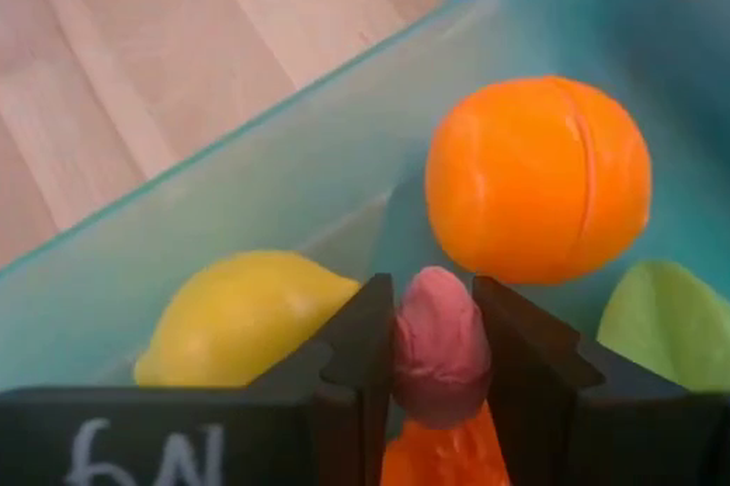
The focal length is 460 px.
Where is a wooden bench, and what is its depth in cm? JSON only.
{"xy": [105, 94], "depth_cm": 16.2}
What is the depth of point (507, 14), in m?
0.16
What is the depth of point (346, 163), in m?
0.15
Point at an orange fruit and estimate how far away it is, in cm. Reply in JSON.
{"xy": [538, 179], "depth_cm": 10.0}
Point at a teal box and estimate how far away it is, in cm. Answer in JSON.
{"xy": [288, 163], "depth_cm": 15.5}
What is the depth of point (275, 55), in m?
0.16
